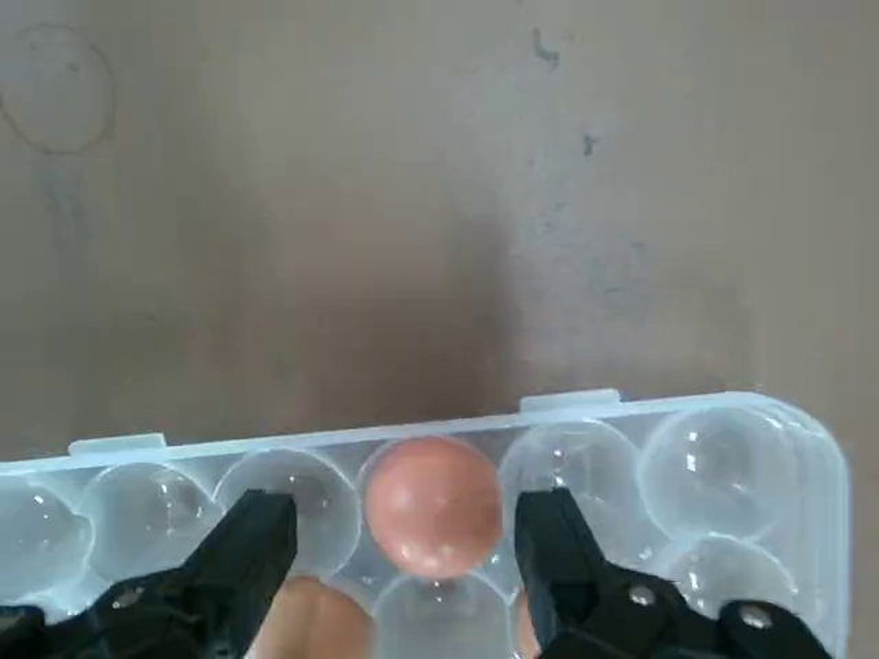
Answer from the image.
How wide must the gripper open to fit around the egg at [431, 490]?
42mm
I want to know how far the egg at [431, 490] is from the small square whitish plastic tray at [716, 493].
104mm
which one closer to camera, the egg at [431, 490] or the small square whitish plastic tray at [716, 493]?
the egg
